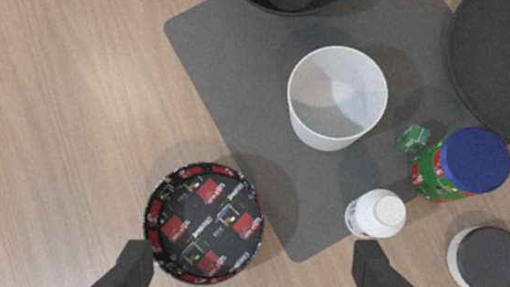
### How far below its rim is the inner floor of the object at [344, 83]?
3.2 in.

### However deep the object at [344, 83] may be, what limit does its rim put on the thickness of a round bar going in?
4.5 in.

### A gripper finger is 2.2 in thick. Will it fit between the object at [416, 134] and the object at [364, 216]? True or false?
True.

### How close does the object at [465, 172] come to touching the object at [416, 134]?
0.2 in.

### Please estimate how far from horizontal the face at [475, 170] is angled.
0°.

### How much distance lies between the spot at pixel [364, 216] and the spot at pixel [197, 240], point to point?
8.7 in.

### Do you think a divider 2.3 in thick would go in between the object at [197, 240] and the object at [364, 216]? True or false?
True.

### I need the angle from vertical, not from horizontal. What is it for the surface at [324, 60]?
5°.

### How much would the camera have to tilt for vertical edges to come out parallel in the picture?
75°.

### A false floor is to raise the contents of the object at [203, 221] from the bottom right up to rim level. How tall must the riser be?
2.3 in.

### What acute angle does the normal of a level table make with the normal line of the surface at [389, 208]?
0°.

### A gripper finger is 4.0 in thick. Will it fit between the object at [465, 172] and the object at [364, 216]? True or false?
False.

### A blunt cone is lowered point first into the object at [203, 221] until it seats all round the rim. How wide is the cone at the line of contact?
5.6 in.

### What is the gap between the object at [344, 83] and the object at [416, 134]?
1.8 in.

